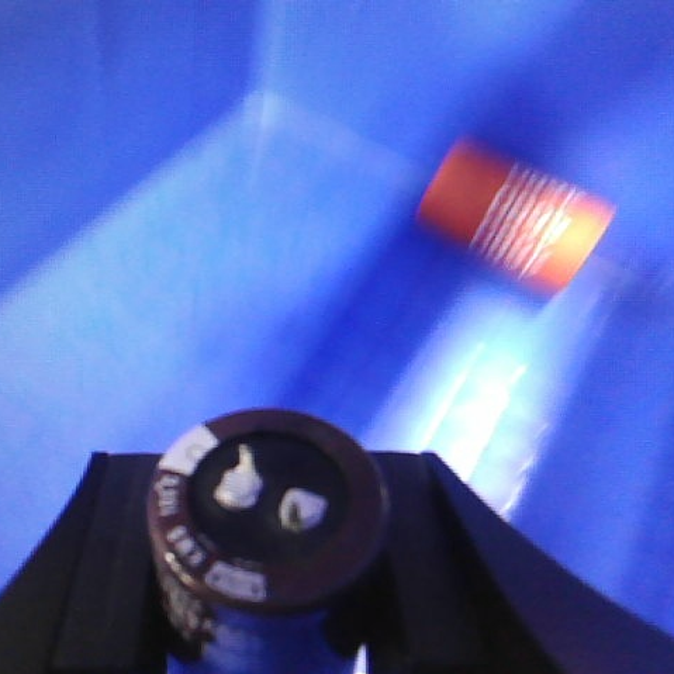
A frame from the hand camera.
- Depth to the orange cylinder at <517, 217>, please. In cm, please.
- About 34.0 cm.
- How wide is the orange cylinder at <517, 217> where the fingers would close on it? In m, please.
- About 0.051 m.
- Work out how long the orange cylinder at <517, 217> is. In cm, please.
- About 8.4 cm.
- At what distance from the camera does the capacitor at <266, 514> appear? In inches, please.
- About 3.3 in.
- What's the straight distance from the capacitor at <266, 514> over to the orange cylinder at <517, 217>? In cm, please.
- About 29.3 cm.
